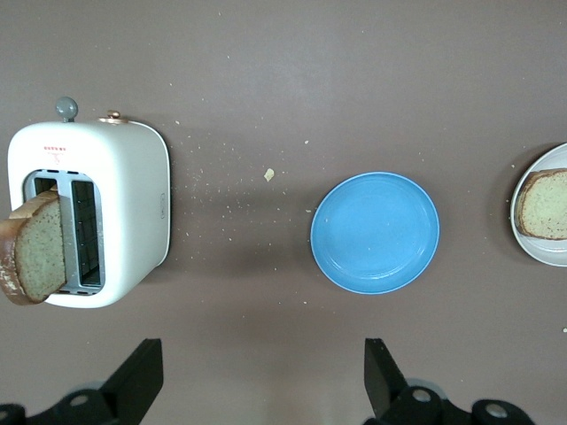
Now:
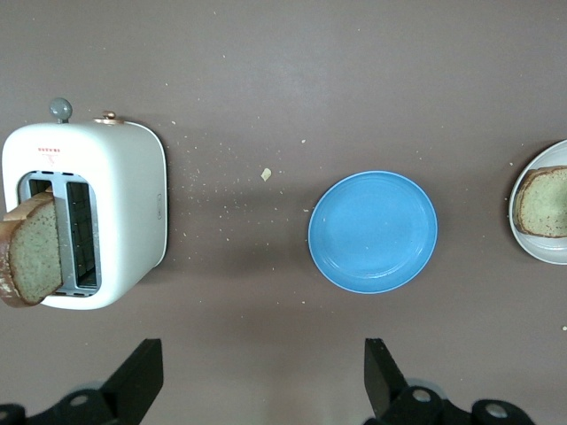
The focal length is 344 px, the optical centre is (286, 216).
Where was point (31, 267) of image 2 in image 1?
[36, 265]
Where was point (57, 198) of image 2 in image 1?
[62, 197]
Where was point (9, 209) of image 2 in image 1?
[14, 207]
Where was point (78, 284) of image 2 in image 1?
[81, 283]
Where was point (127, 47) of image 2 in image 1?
[132, 47]
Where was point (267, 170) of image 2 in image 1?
[270, 170]
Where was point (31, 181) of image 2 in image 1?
[36, 179]
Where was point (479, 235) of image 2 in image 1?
[481, 236]
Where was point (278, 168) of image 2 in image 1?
[281, 169]
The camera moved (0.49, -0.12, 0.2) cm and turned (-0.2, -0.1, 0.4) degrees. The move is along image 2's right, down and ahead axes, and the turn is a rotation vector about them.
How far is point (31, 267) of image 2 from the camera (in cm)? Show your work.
Match in image 1: (36, 265)
Lens distortion: small
With the camera's turn undone = (36, 265) rotated by (0.2, 0.1, -0.4) degrees = (37, 265)
Shift in x = 37 - 31 = 6 px, too small to triangulate
Estimated depth ≈ 35.3 cm
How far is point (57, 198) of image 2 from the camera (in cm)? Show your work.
Match in image 1: (62, 197)
Lens distortion: small
With the camera's turn undone = (62, 197) rotated by (0.2, 0.1, -0.4) degrees = (63, 197)
Shift in x = 63 - 57 = 6 px, too small to triangulate
Estimated depth ≈ 38.5 cm
